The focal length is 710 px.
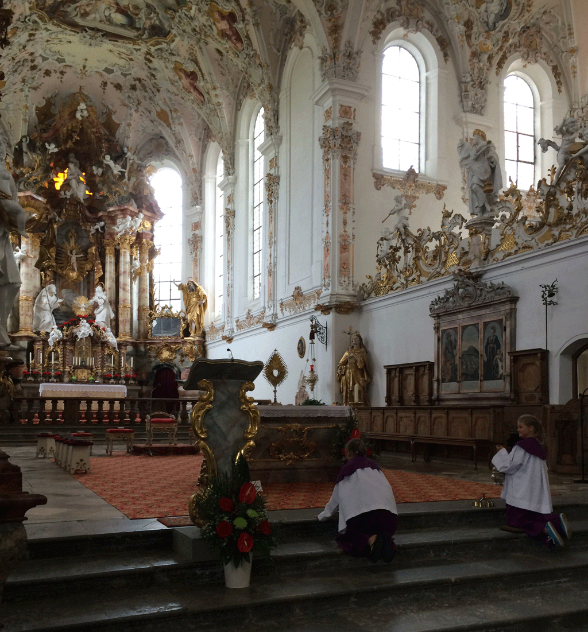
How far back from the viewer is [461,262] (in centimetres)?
1510

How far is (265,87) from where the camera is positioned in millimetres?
22484

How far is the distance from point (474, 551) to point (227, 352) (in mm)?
20113

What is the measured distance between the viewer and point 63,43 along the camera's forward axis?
25.2 meters

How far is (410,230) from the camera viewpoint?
59.9ft

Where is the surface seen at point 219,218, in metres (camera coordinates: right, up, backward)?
(-3.00, 3.92, -28.86)

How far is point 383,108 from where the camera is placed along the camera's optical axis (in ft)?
64.4

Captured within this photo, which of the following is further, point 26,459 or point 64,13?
point 64,13

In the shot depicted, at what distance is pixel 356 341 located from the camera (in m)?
18.0

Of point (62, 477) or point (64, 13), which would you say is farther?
point (64, 13)

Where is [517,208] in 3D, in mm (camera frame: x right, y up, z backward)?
(4284, 2062, -13719)

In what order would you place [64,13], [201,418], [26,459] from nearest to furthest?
[201,418], [26,459], [64,13]

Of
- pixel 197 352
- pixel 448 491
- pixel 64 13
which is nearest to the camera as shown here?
pixel 448 491

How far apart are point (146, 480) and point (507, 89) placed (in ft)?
53.3

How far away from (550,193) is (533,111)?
30.0 ft

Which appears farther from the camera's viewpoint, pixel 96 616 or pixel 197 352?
pixel 197 352

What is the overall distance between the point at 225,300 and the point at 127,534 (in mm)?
20823

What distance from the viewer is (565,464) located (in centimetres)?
1100

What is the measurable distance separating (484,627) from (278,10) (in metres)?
19.3

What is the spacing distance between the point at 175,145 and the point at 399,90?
12500 mm

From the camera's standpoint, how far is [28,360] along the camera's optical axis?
26.3 m

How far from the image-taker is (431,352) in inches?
628

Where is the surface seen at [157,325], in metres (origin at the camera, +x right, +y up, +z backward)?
(-5.55, -0.40, -28.95)
